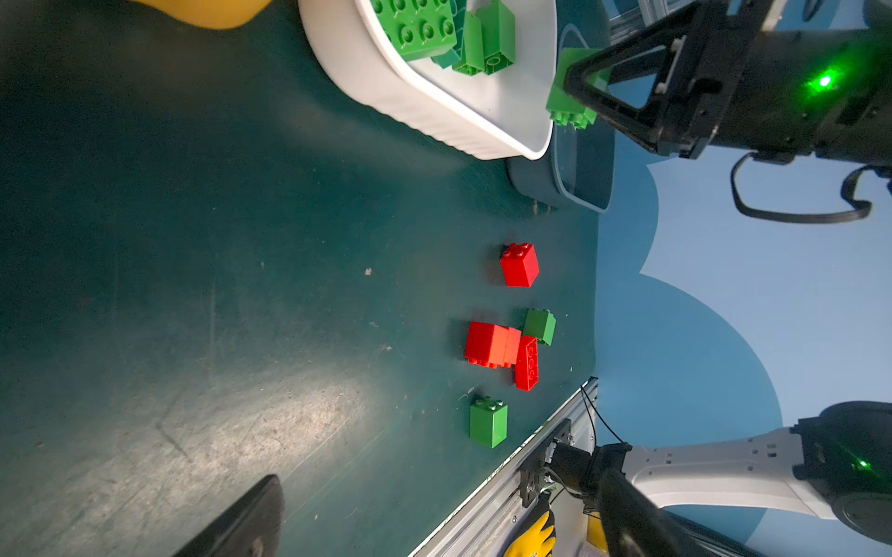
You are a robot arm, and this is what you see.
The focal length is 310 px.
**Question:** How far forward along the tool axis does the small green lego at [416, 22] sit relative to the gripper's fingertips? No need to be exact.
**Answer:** 20 cm.

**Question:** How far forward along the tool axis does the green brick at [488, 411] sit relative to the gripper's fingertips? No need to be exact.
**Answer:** 20 cm.

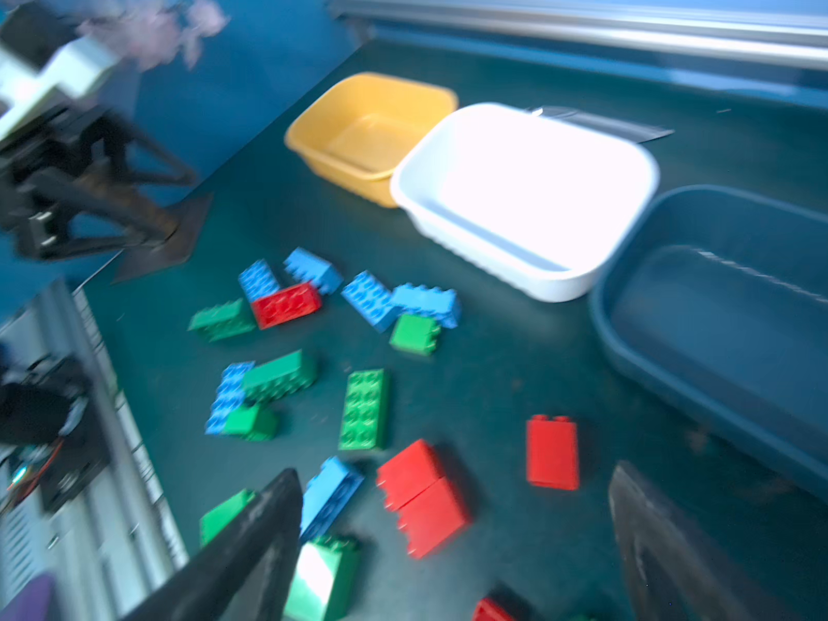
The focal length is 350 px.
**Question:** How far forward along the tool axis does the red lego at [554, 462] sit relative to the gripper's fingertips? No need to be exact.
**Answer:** 10 cm.

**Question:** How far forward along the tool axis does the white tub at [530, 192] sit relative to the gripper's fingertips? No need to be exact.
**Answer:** 35 cm.

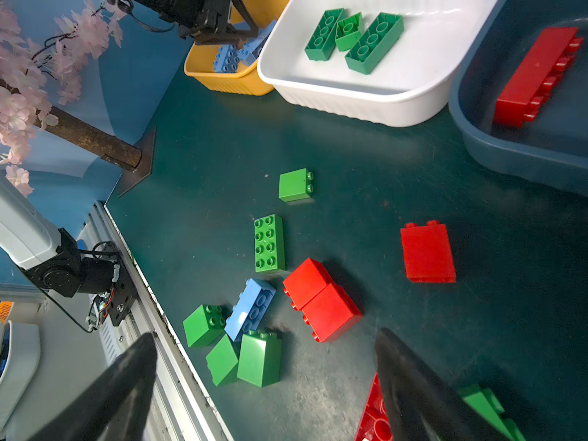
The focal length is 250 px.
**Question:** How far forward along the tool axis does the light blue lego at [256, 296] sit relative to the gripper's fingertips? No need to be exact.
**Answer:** 14 cm.

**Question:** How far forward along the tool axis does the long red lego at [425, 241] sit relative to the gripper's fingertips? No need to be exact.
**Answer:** 10 cm.

